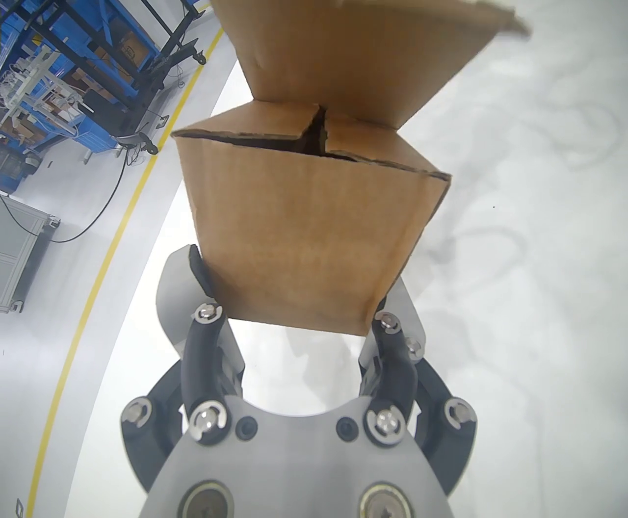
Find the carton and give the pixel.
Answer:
(310, 221)

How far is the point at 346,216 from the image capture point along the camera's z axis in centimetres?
7.8

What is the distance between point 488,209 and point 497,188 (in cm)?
2.0

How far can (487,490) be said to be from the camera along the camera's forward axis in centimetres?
12.5

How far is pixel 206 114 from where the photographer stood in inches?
65.48

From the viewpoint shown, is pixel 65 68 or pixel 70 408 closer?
pixel 70 408

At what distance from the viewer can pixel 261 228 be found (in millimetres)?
86

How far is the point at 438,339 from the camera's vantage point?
0.533 feet

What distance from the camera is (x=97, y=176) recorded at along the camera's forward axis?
7.121ft

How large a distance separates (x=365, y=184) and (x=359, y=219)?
0.47 inches

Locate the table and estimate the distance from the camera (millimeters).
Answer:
[530,294], 151 millimeters

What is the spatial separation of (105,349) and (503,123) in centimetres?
179.0

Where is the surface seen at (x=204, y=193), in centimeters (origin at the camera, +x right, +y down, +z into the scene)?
(-3.2, -2.4, 7.9)

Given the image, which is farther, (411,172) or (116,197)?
(116,197)

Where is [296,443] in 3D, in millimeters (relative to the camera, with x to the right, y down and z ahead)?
(-1, 45, 57)

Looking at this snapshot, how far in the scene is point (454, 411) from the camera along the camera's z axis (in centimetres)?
7.2

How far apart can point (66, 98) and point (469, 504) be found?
9.362 feet

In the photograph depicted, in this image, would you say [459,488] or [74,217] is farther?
[74,217]

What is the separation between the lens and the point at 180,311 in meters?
0.09
